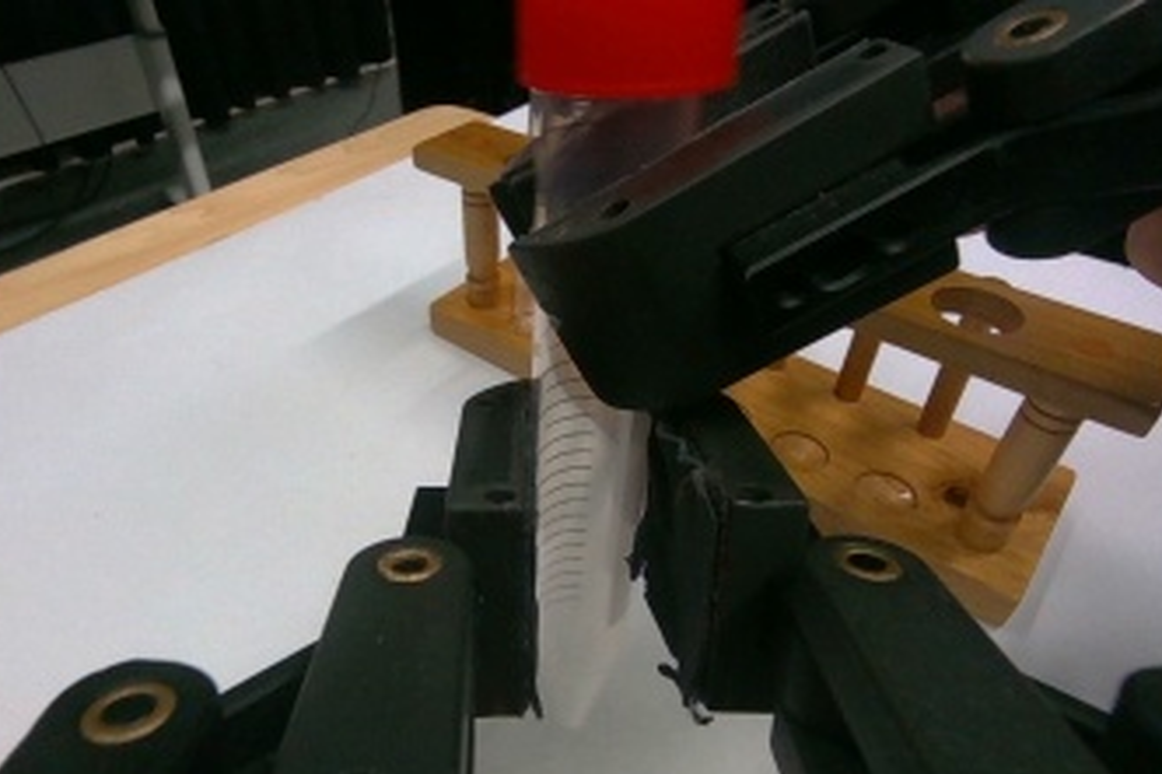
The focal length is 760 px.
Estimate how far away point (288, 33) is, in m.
2.178
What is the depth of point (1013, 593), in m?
0.217
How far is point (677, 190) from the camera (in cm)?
6.1
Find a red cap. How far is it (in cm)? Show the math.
Location: (600, 47)
Opposite edges: (519, 49), (733, 49)
Apparent span = 733 - 519 = 214 px
Physical span ≈ 1.9 cm
Distance = focal length · physical span / apparent span = 760 · 1.9 / 214 = 6.7 cm
